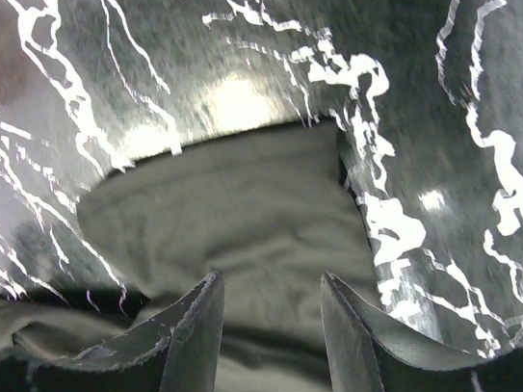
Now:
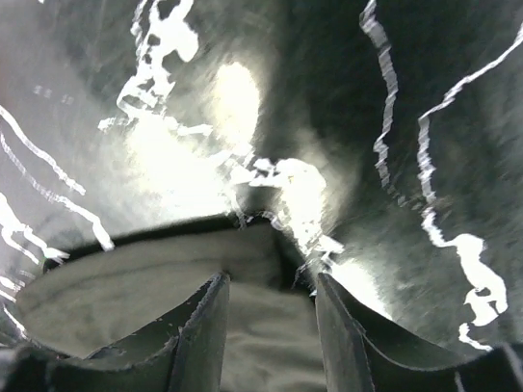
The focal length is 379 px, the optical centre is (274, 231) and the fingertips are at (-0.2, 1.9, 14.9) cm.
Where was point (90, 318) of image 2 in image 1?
[141, 232]
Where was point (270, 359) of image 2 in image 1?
[309, 276]
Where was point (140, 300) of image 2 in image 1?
[195, 210]
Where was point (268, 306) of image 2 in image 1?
[317, 213]
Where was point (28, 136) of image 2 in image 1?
[131, 30]
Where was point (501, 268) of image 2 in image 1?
out of view
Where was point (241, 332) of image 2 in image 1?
[288, 239]
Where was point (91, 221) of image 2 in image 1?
[167, 123]
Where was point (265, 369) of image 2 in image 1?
[301, 289]
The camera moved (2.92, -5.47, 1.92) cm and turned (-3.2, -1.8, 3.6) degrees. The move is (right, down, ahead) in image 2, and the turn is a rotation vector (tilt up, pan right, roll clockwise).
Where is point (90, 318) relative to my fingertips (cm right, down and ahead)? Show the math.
Same point in image 1: (141, 232)
Lens distortion: small
Corrected for the turn = (141, 232) rotated by (3.2, 1.8, -3.6) degrees = (154, 219)
Parallax in y = 219 − 318 = -99 px
Pixels from centre = 219 − 231 = -12 px
Depth = (focal length × move down − pixels from centre × move ahead) / parallax = (379 × (-5.47) − (-12) × 1.92) / (-99) = (-2073.13 − (-23.04)) / (-99) = -2050.09 / (-99) = 20.7 cm
Right of the camera ≈ -10.2 cm
Down from the camera ≈ 4.8 cm
From the fingertips = (right, down, depth) − fingertips = (-10.2, 4.8, 20.7) − (-0.2, 1.9, 14.9) = (-10.0, 2.9, 5.8) cm
Between the fingers? no
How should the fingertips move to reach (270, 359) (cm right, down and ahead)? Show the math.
Same point in image 1: (309, 276)
Lens distortion: small
Corrected for the turn = (309, 276) rotated by (3.2, 1.8, -3.6) degrees = (323, 252)
Parallax in y = 252 − 359 = -107 px
Pixels from centre = 252 − 231 = 21 px
Depth = (focal length × move down − pixels from centre × move ahead) / parallax = (379 × (-5.47) − 21 × 1.92) / (-107) = (-2073.13 − 40.32) / (-107) = -2113.45 / (-107) = 19.8 cm
Right of the camera = (x − centre x) × depth / focal length = (270 − 274) × 19.8 / 379 = -0.2 cm
Down from the camera = (y − centre y) × depth / focal length = (359 − 231) × 19.8 / 379 = 6.7 cm
From the fingertips = (right, down, depth) − fingertips = (-0.2, 6.7, 19.8) − (-0.2, 1.9, 14.9) = (0.0, 4.8, 4.9) cm
Between the fingers? no
